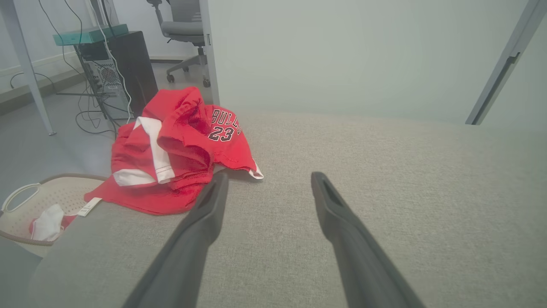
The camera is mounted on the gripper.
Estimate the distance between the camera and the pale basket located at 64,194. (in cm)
66.3 centimeters
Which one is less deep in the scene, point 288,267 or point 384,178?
point 288,267
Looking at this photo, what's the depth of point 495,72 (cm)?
66.5 centimeters
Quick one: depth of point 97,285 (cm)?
20.8 centimeters
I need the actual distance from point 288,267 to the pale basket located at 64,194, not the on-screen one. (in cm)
83.5 centimeters
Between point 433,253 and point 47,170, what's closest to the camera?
point 433,253
